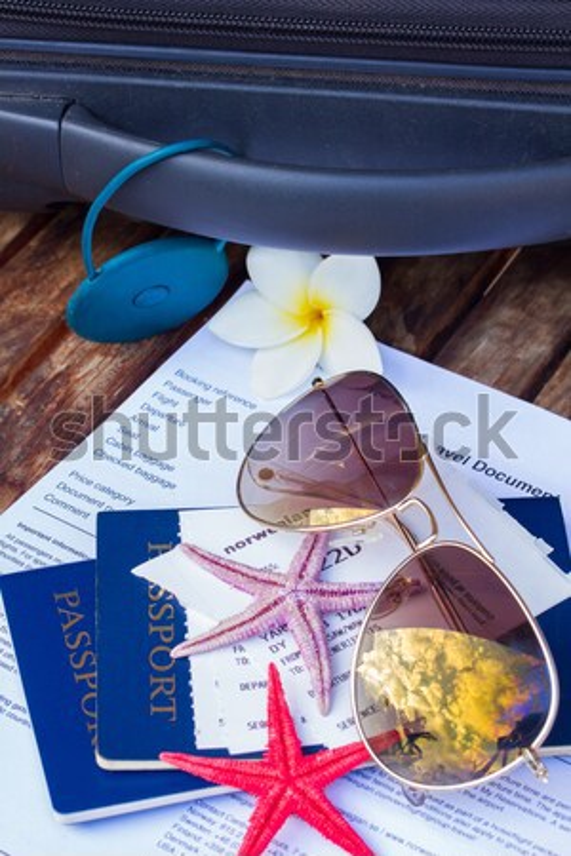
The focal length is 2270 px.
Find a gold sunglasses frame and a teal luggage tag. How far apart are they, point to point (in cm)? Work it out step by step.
Gold sunglasses frame: pixel (415, 554), depth ≈ 68.4 cm
Teal luggage tag: pixel (145, 271), depth ≈ 75.6 cm
Offset in the image plane ≈ 12.5 cm
Depth offset = 75.6 - 68.4 = 7.2 cm
Straight-line distance = sqrt(offset in the image plane^2 + depth offset^2) = sqrt(12.5^2 + 7.2^2) = 14.4 cm
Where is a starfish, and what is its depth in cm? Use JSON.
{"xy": [282, 607], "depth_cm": 68.6}
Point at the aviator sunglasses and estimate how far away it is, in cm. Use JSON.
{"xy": [425, 607], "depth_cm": 67.4}
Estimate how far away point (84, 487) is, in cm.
73.4
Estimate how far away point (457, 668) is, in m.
0.656
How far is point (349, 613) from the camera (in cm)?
69.4
